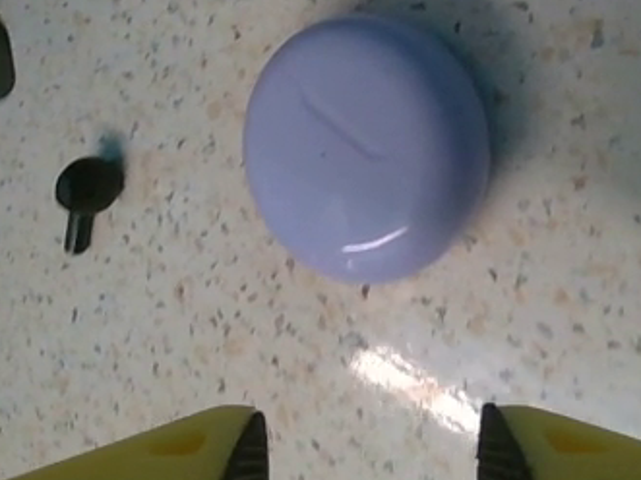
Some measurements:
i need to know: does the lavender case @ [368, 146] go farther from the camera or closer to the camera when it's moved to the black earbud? farther
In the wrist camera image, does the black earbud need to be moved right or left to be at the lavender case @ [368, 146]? right
